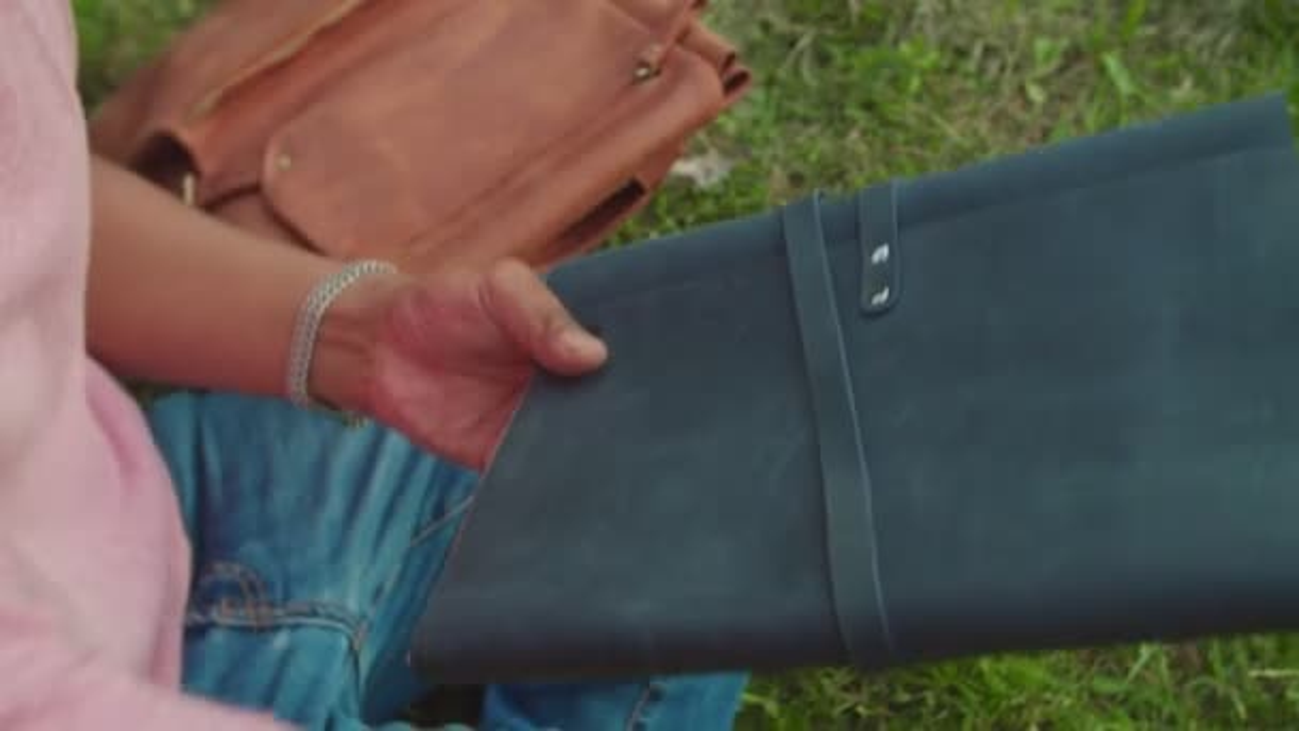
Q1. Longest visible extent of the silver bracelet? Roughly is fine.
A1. 6 cm

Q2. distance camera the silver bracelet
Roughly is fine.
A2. 100 cm

